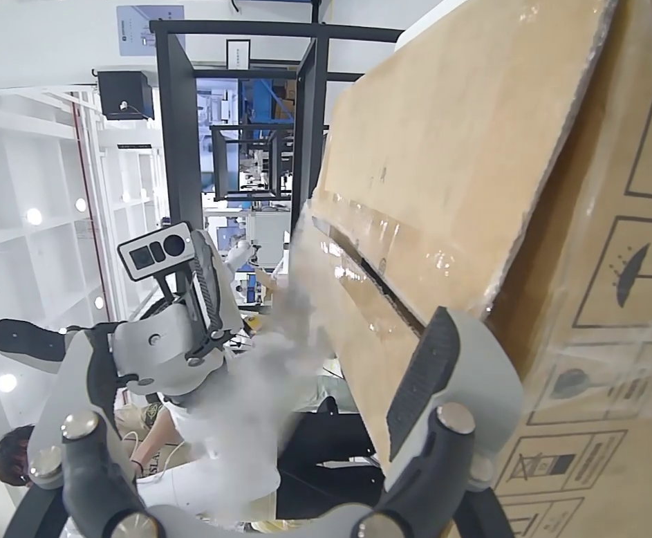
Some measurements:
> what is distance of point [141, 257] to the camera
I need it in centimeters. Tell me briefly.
The depth of point [141, 257] is 26.1 cm.
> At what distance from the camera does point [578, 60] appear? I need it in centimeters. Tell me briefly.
The camera is separated from point [578, 60] by 9.7 cm.
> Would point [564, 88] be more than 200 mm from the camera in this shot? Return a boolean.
false
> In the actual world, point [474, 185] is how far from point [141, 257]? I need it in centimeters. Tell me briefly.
Point [474, 185] and point [141, 257] sit about 24.9 cm from each other.
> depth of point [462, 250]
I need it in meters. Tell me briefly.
Seen from the camera, point [462, 250] lies at a depth of 0.112 m.
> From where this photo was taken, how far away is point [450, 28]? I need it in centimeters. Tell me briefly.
Looking through the camera, point [450, 28] is about 15.3 cm away.
